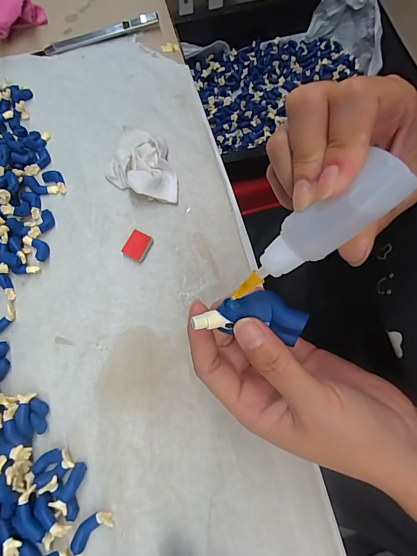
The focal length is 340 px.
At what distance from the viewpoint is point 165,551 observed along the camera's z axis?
215 mm

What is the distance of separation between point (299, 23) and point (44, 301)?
2.187ft

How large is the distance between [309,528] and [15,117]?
15.72 inches

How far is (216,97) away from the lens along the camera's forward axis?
606 millimetres

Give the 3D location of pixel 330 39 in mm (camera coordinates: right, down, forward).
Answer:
(219, -440, 642)

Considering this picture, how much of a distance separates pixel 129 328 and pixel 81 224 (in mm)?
99

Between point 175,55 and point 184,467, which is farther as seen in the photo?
point 175,55

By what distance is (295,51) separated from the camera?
0.63 metres

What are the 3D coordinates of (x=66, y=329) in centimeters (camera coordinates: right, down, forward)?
(-11.0, 3.8, 25.3)

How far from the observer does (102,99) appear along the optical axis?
12.66 inches

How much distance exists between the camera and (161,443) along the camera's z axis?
0.23 metres

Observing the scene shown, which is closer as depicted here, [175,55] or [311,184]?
[311,184]

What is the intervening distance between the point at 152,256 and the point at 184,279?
0.106 ft

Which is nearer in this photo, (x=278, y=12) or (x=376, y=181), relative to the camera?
(x=376, y=181)

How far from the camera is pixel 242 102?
0.61 metres

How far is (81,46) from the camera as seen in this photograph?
33.5 centimetres

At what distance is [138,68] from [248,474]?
36.2cm

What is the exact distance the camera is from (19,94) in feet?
1.02

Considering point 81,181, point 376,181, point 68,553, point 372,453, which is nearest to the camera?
point 376,181

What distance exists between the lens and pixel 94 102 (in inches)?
12.57

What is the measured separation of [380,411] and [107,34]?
39.8 centimetres

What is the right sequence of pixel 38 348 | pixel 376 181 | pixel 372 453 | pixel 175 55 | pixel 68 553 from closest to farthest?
pixel 376 181 < pixel 372 453 < pixel 68 553 < pixel 38 348 < pixel 175 55

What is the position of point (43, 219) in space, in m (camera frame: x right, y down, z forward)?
(-0.140, -0.050, 0.274)
